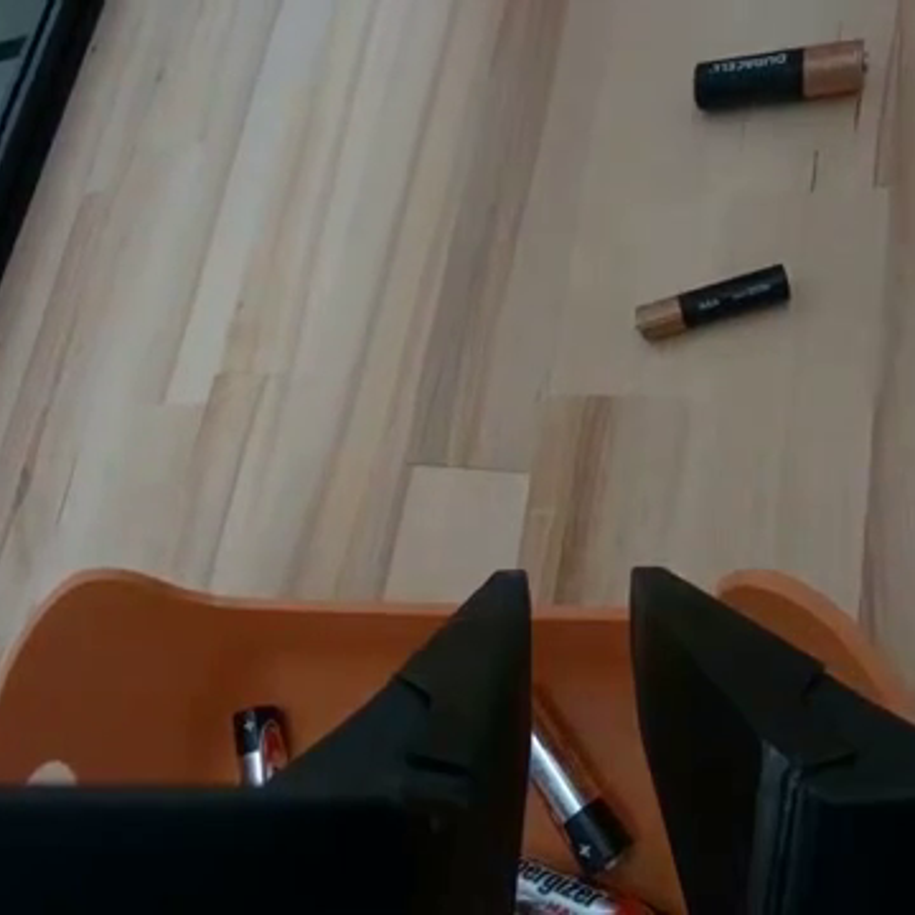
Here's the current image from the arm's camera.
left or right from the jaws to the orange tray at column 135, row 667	left
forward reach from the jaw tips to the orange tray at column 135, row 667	9.2 cm
